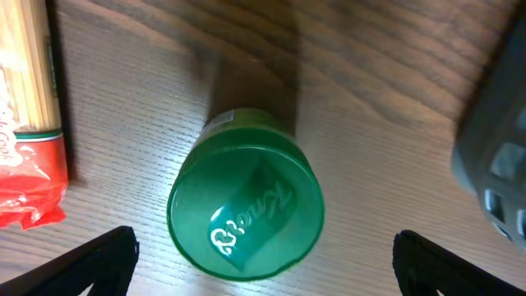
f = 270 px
Relative to the gripper, how far over to the left or right is the long red pasta packet at (34, 169) (centimetres)?
Left by 13.5 centimeters.
Fingertips to the green-lidded jar at (245, 213): how far (centimetres)?
Approx. 1.8 centimeters.
Is the long red pasta packet at (34, 169) beyond where the jaws end up after a 3 centimeters advance along their pointing direction? Answer yes or no.
Yes.
